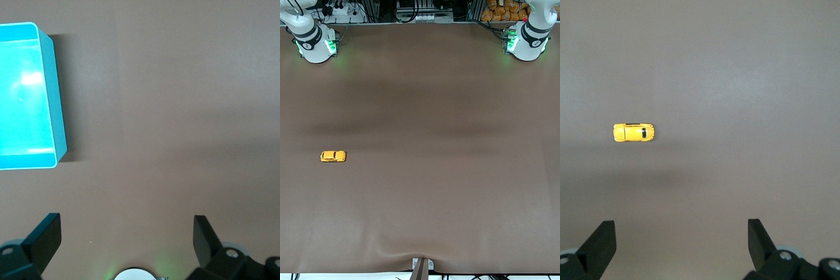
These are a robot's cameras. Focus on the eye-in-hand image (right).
Query: Find the left/right offset of the car at x=634, y=132 relative to the tips of the gripper. Use a full sentence.
Result: With respect to the gripper tips, the lateral displacement of the car at x=634, y=132 is 14.4 cm to the left.
Query: Distance the end effector must still advance to draw even with the car at x=634, y=132? Use a full sentence.
Result: The car at x=634, y=132 lies ahead of the gripper tips, along the gripper axis, by 41.1 cm.
Query: In the end effector frame, what up/down move lines me up with the car at x=634, y=132? Use a full sentence.
Result: In the tool frame, the up-or-down offset from the tool line to the car at x=634, y=132 is 3.3 cm up.
